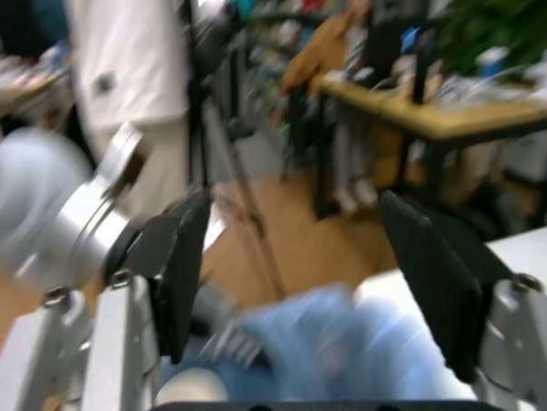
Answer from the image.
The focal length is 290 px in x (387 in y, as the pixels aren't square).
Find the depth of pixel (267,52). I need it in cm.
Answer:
Roughly 342 centimetres from the viewpoint.
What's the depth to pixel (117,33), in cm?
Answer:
Pixel (117,33) sits about 66 centimetres away.
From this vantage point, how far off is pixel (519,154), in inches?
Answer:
I'd say 98 inches.
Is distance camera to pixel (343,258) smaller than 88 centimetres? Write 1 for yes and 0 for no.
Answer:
0
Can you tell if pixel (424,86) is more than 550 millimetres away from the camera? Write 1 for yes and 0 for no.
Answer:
1
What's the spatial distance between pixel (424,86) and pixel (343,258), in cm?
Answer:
Looks like 88 centimetres.
